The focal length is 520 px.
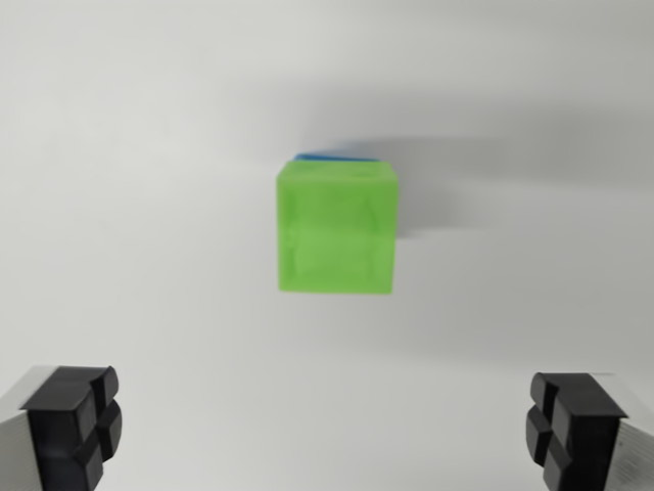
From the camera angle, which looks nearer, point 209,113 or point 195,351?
point 209,113

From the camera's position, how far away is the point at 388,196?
0.753 ft

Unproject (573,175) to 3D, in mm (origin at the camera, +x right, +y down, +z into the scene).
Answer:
(150, -45, 326)

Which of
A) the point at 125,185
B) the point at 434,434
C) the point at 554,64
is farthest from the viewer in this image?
the point at 434,434

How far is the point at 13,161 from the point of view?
0.327m

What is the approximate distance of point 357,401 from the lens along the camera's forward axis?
375 millimetres

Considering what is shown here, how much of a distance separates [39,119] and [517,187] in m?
0.300

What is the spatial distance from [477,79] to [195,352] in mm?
258

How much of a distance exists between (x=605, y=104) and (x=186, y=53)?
0.827 ft

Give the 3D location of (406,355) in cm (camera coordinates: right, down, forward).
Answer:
(5.0, 7.6, 36.4)

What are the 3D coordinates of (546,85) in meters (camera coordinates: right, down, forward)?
(0.126, -0.097, 0.311)

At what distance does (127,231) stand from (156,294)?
46 millimetres

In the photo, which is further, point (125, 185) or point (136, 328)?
point (136, 328)

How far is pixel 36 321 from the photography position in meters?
0.359

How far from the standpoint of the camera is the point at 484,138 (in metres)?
0.320

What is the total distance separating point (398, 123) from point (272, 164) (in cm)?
8.2

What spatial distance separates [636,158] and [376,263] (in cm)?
19.8

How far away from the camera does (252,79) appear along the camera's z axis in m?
0.311

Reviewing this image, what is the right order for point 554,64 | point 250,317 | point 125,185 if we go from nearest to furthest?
point 554,64 < point 125,185 < point 250,317

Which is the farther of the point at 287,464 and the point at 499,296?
the point at 287,464

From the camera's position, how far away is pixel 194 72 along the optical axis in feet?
1.020

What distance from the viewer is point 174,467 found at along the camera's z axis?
393 mm

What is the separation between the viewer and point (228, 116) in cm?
31.8
